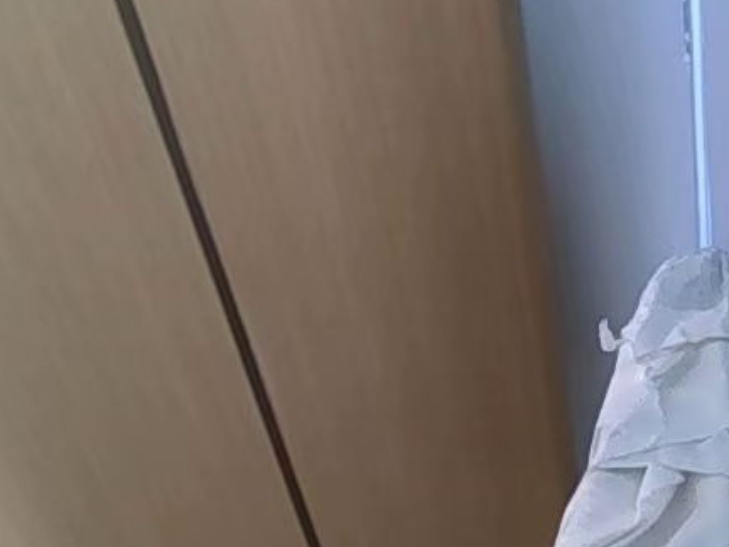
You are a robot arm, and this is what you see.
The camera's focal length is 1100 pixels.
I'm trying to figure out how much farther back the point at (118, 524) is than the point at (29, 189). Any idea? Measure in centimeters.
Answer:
11.9 centimetres
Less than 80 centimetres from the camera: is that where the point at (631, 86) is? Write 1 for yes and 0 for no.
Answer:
1
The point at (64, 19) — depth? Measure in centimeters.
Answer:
45.2 centimetres
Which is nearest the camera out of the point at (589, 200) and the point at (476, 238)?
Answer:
the point at (476, 238)
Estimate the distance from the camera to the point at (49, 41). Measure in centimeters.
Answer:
45.9 centimetres
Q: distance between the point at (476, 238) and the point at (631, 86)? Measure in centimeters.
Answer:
18.5 centimetres
